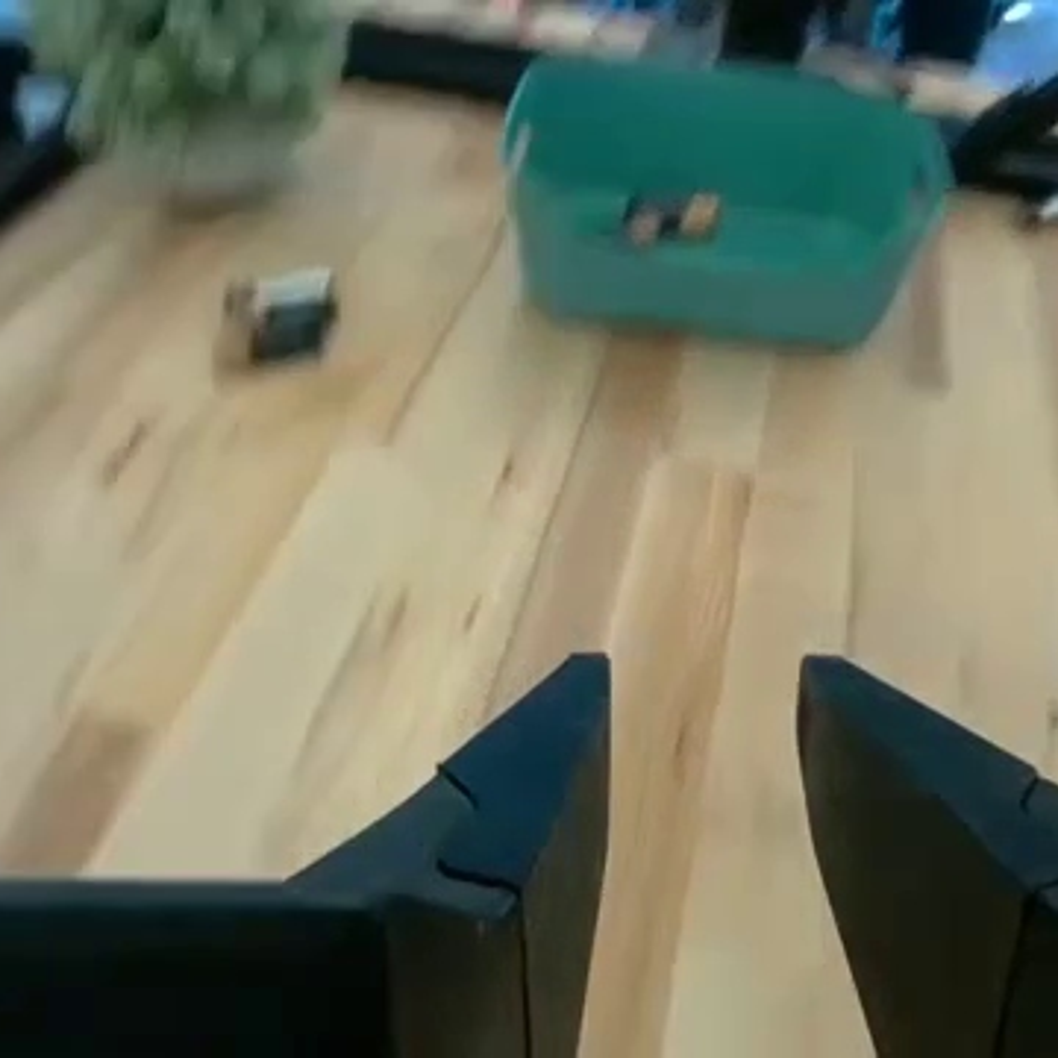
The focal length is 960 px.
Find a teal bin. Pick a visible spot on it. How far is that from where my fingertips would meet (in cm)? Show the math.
Where the fingertips would meet: pixel (709, 704), depth: about 11.0 cm
Teal bin: pixel (824, 163), depth: about 52.5 cm
Forward = object depth - fingertip depth = 52.5 - 11.0 = 41.5 cm
Right of the fingertips: about 10.2 cm
Down from the fingertips: about -22.7 cm
Straight-line distance = sqrt(forward^2 + right^2 + down^2) = sqrt(41.5^2 + 10.2^2 + (-22.7)^2) = 48.4 cm
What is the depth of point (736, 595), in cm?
36.7
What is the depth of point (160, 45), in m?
0.430
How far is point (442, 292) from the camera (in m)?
0.482
